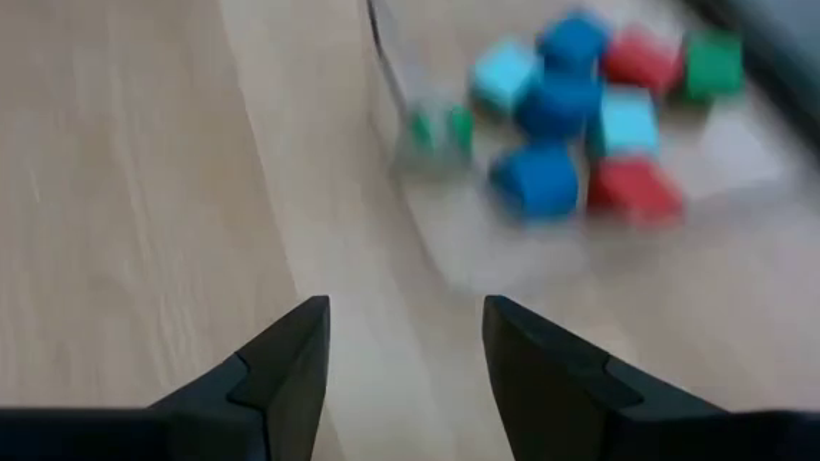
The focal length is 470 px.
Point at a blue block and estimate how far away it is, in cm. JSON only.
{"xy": [534, 174], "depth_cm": 22.7}
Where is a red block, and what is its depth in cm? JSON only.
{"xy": [642, 63], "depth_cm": 25.7}
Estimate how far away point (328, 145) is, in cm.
26.1
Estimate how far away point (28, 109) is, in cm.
26.7
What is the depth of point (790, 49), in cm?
27.0
